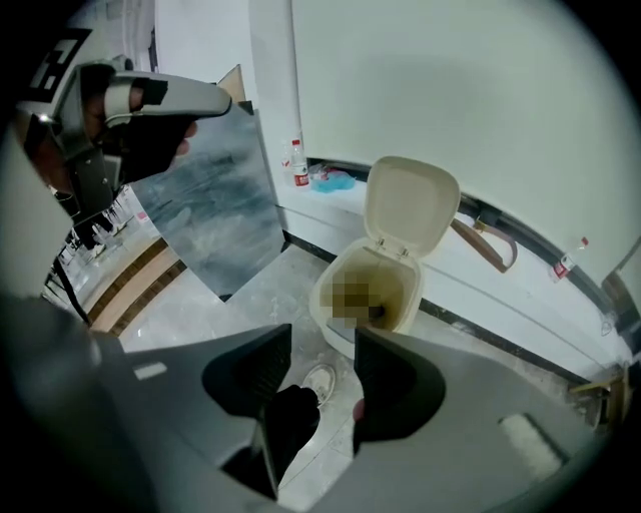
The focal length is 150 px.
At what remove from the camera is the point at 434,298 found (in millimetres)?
554

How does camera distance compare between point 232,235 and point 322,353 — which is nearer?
point 322,353

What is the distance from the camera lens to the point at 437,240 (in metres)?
0.282

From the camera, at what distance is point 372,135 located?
49.0cm

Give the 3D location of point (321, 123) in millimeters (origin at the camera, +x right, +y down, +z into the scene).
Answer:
(-10, -588, 568)

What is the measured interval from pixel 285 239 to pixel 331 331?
836 mm

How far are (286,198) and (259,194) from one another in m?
0.135

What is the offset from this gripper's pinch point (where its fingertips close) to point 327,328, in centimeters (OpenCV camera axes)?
(1.4, 8.7, 15.8)

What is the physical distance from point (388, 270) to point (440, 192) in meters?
0.293

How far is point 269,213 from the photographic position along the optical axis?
0.757 meters

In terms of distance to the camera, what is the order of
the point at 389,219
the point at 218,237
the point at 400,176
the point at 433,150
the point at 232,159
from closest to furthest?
the point at 400,176 → the point at 389,219 → the point at 433,150 → the point at 232,159 → the point at 218,237

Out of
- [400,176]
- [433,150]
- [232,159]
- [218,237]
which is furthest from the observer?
[218,237]

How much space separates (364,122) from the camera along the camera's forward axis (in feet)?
1.548

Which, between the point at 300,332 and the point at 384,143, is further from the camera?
the point at 300,332

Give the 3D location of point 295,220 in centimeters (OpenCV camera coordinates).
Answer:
(-15.0, -17.6, 81.6)

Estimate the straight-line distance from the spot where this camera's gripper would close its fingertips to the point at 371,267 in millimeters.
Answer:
421

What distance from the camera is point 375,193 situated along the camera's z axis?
0.315 metres

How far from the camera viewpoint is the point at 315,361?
538 mm

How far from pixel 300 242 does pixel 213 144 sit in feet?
2.194

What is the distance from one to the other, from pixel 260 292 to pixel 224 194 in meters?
0.513

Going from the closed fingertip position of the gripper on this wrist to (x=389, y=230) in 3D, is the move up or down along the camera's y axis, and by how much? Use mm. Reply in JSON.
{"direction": "up", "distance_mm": 109}

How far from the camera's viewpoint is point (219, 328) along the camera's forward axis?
63.2cm

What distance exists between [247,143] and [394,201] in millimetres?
594

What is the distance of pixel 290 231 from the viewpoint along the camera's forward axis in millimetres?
920

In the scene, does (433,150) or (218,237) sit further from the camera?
(218,237)

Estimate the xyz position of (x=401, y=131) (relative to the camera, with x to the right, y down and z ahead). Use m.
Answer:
(0.278, -0.433, 0.420)

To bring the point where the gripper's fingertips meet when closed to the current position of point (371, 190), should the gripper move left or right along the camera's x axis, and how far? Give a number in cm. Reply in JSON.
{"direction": "right", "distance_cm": 11.2}
